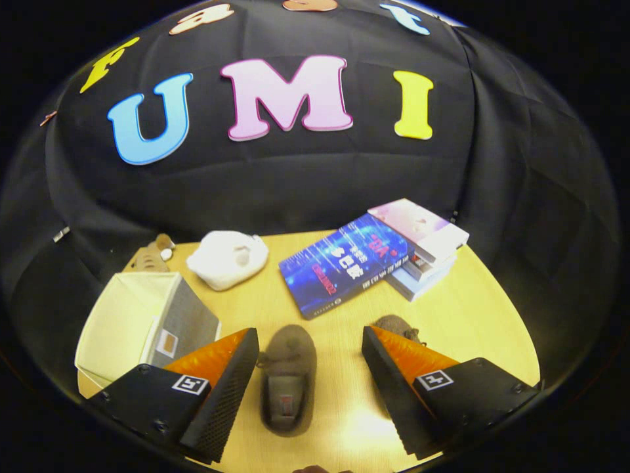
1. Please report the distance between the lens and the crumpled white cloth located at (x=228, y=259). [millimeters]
432 millimeters
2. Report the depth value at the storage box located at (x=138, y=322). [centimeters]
33.6 centimeters
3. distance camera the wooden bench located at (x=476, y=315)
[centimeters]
34.5 centimeters
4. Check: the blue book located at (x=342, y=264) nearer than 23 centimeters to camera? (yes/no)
no
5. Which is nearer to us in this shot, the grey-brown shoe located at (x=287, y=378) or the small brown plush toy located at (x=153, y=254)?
the grey-brown shoe
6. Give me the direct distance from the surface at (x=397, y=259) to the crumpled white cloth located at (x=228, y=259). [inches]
13.7 inches
